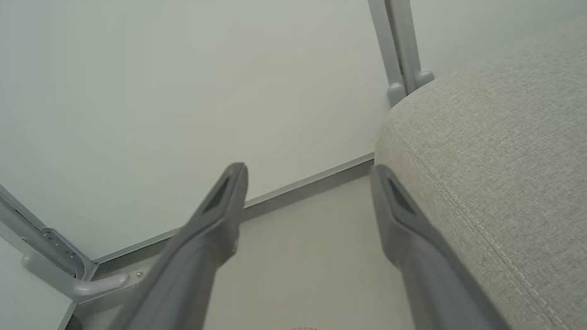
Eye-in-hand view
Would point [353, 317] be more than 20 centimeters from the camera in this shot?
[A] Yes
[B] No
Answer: [A]
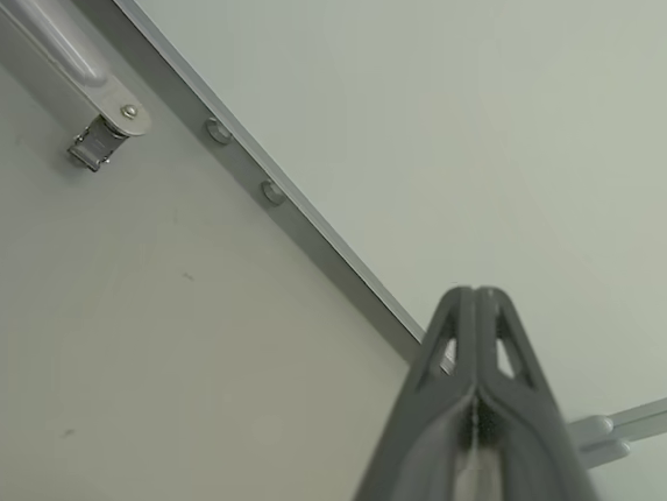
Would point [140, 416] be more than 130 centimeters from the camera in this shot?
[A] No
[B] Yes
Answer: [A]
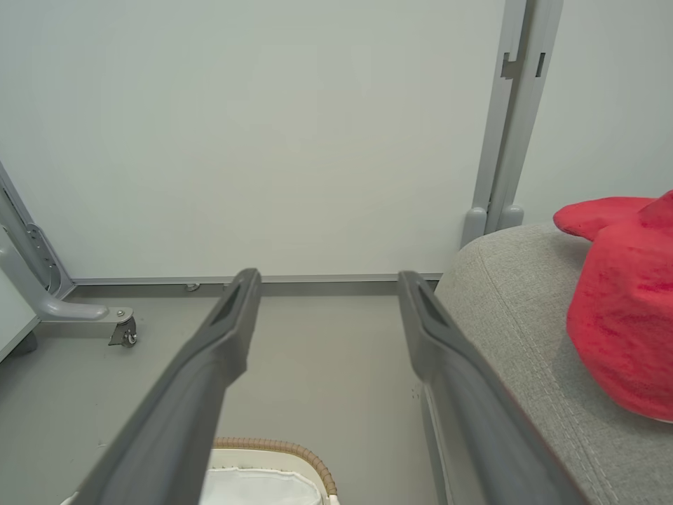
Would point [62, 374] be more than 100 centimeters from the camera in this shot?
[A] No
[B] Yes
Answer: [A]
